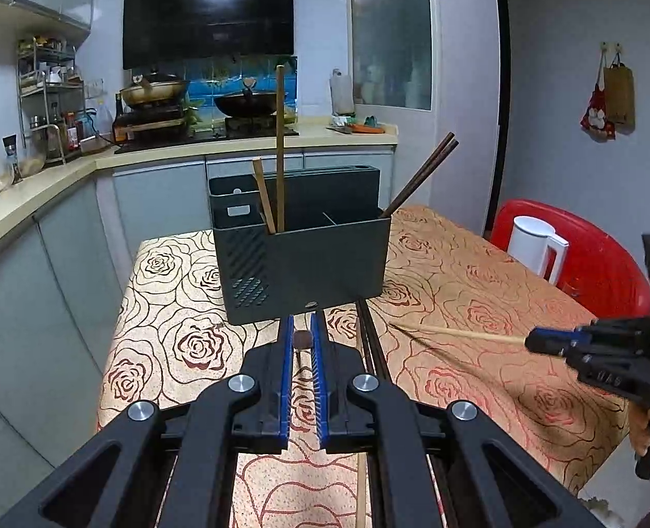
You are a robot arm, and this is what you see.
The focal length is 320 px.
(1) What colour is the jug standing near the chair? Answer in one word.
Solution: White
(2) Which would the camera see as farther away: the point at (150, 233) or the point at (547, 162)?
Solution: The point at (547, 162)
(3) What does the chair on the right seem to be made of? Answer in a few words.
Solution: Smooth, glossy plastic
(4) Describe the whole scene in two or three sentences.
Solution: A gripper reaches over a table covered with a rose-patterned cloth in a kitchen, with a dark utensil holder and several chopsticks in front of it. Another gripper on the right holds a pale stick near a white jug and a red chair. Behind the table are a counter with pans on a stove, pale cabinets and a rack of bottles and jars.
